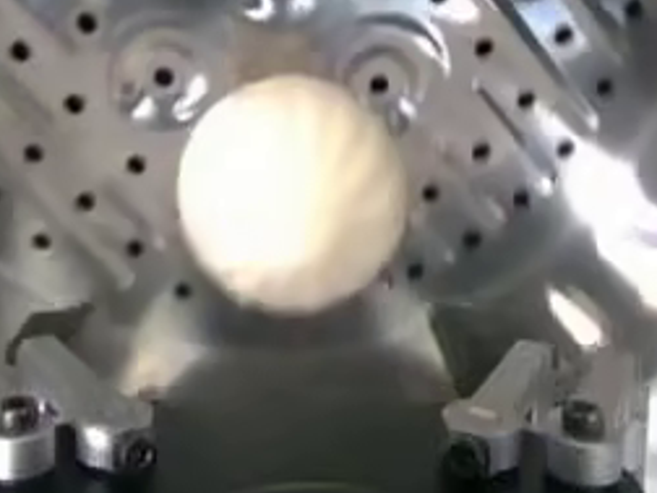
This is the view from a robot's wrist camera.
The estimated width of the baozi at <282, 189> is 0.076 m.
The baozi at <282, 189> has a depth from the camera of 0.269 m.
